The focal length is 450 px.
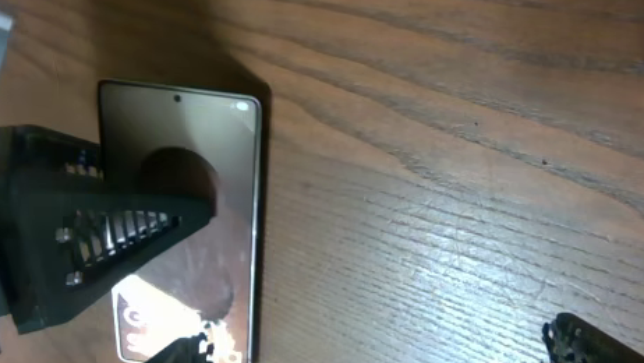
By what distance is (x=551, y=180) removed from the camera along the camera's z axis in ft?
0.50

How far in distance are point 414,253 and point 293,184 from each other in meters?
0.07

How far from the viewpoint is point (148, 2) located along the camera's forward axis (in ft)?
0.81

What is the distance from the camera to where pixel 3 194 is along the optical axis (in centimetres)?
16.9

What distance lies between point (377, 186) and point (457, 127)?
0.04 metres

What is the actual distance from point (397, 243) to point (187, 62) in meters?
0.14

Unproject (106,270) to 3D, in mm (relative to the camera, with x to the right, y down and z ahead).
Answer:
(-94, 39, 206)

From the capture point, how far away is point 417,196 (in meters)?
0.18

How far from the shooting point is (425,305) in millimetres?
193

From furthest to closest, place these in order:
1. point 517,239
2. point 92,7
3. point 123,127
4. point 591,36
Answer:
1. point 92,7
2. point 123,127
3. point 517,239
4. point 591,36

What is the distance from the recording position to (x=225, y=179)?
0.738 ft

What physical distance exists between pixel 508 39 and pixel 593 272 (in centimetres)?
8.7

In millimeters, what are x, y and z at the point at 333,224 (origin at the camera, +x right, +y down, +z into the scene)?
(6, 20, 210)

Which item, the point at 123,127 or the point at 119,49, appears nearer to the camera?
the point at 123,127

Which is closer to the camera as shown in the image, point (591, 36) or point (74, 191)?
point (591, 36)

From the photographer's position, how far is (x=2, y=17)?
0.17 metres

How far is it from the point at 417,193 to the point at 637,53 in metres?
0.09

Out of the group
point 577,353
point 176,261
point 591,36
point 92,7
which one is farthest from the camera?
point 92,7

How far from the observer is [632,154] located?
0.14 meters

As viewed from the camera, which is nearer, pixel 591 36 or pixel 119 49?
pixel 591 36

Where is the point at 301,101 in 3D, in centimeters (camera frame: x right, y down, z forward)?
(-0.8, -3.6, 20.5)

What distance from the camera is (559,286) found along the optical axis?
15.8cm

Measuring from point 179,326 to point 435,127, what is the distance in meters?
0.18
